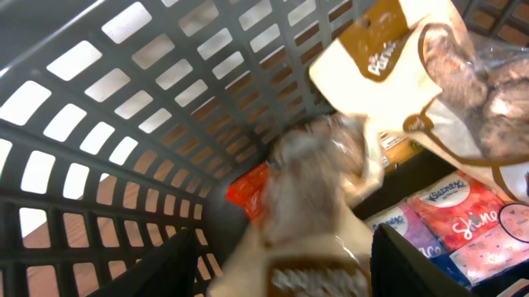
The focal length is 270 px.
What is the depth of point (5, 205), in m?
0.136
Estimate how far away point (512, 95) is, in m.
0.200
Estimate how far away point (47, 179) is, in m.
0.160
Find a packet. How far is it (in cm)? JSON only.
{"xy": [456, 205], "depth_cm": 20.1}
